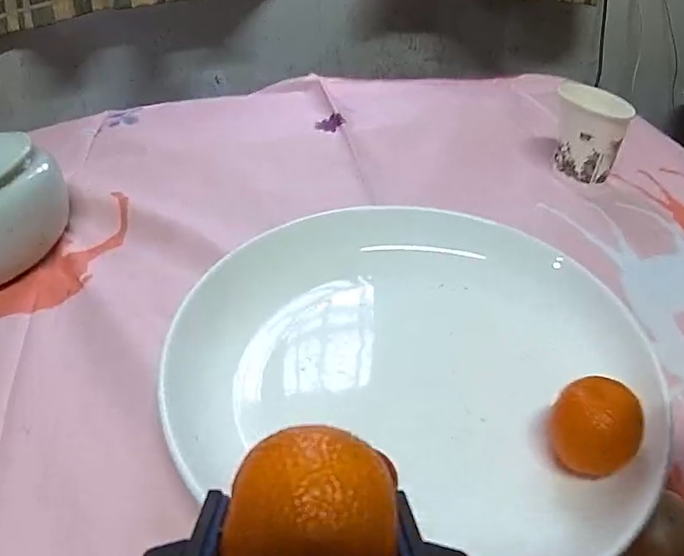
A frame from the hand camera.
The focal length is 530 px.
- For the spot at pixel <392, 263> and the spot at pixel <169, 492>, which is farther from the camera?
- The spot at pixel <392, 263> is farther.
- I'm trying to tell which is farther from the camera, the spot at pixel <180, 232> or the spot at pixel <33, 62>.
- I'd go with the spot at pixel <33, 62>.
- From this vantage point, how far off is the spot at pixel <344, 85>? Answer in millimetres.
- About 581 mm from the camera.
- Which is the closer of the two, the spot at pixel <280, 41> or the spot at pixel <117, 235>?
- The spot at pixel <117, 235> is closer to the camera.
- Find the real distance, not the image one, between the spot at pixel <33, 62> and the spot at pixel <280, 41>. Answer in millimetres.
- Close to 474 mm.
